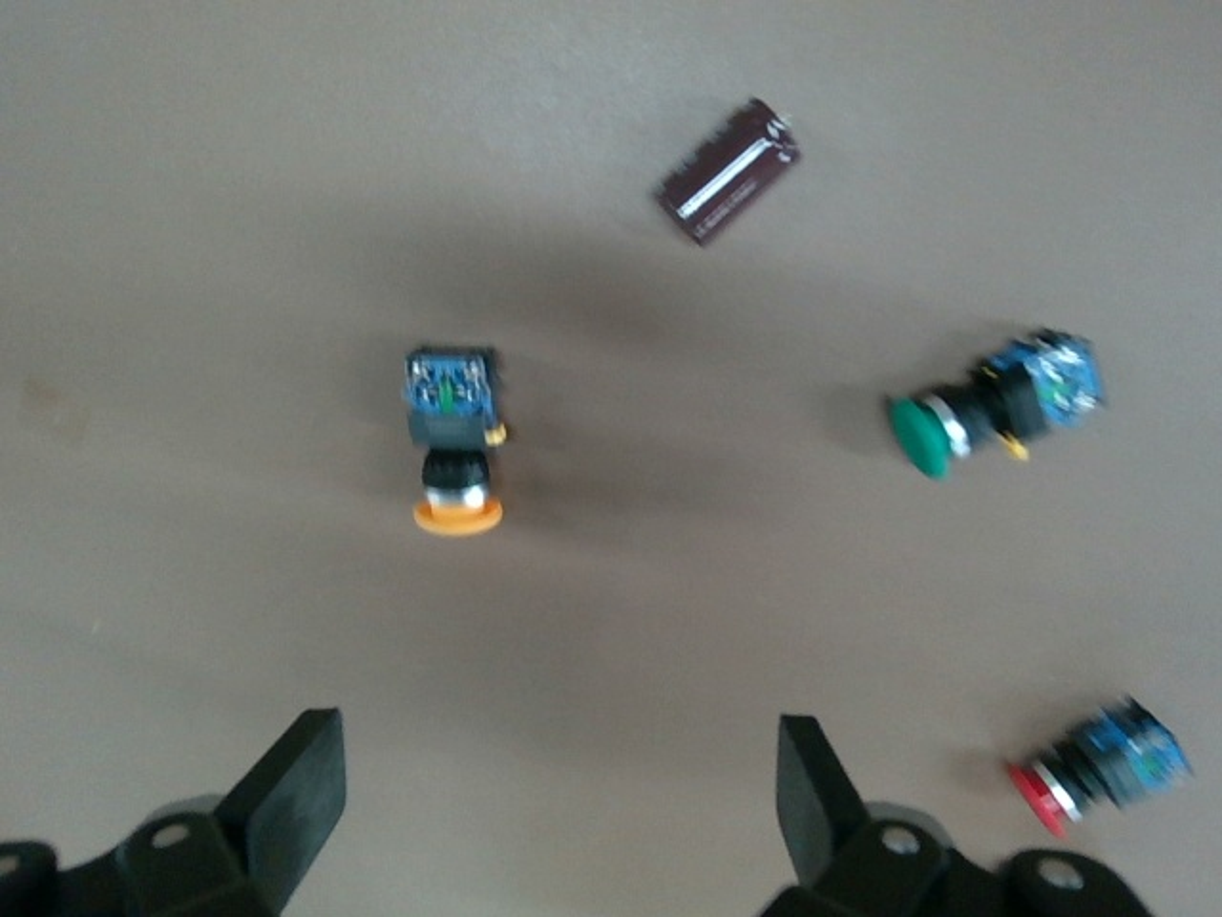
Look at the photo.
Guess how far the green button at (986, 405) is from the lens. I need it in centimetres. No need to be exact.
approx. 31 centimeters
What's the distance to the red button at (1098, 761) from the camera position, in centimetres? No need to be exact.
approx. 38 centimeters
